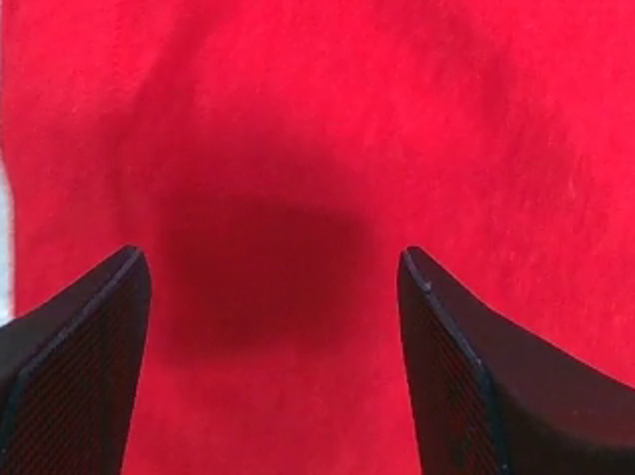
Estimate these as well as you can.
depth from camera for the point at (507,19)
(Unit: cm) Roughly 15.8 cm.
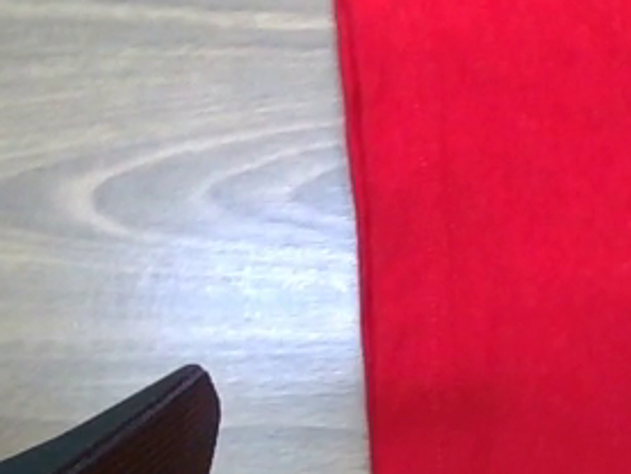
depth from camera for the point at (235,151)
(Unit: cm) Roughly 26.0 cm.
